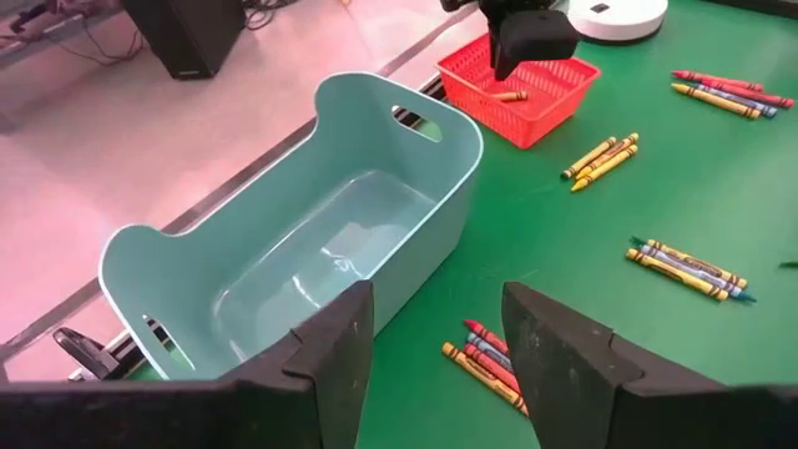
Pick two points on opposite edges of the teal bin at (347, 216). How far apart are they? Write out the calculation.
Real size ≈ 27.6 cm
Edges: (146, 354), (470, 119)
Apparent size = √((470 - 146)² + (354 - 119)²) = 400 px
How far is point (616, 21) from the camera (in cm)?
51.9
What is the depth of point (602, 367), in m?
0.063
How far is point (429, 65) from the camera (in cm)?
202.9
